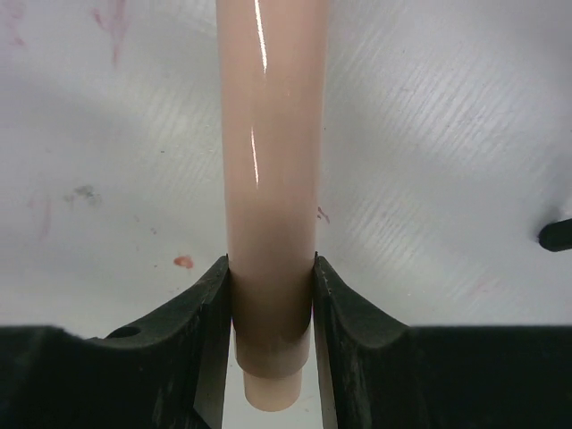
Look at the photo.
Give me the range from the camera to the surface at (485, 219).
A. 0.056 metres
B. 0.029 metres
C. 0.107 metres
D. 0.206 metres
D
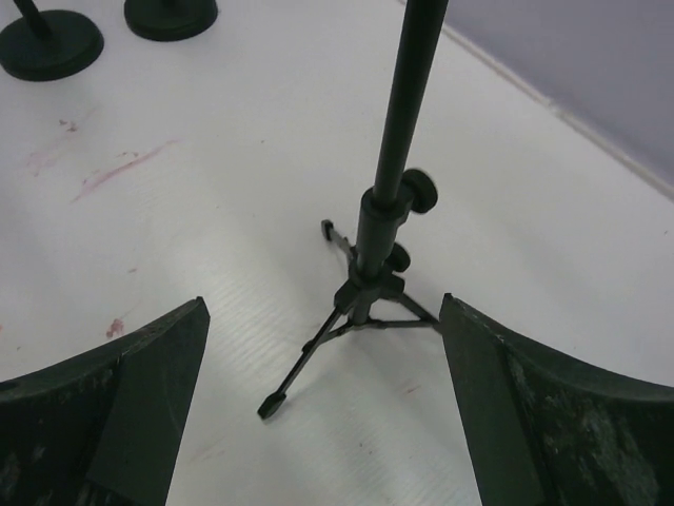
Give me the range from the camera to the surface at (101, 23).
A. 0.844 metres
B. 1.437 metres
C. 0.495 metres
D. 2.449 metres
C
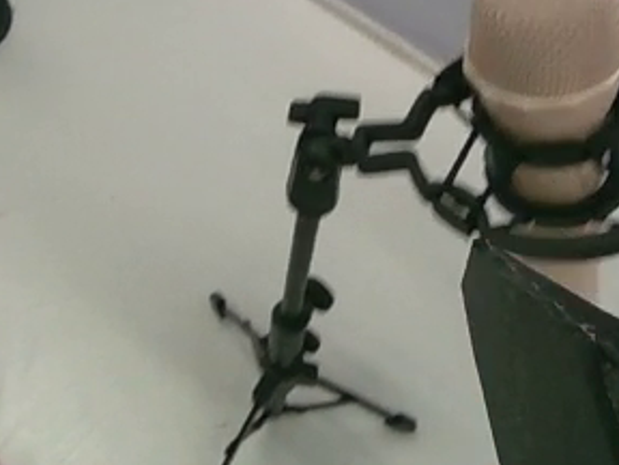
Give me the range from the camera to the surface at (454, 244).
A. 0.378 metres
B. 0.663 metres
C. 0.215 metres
B
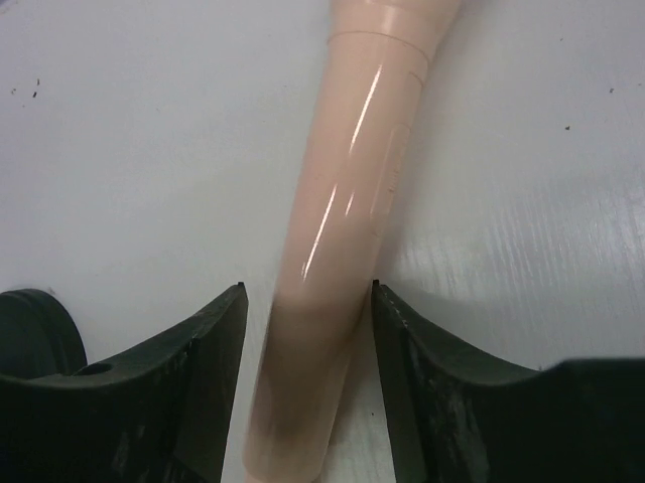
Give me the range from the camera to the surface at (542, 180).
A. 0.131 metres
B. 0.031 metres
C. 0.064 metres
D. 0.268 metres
A
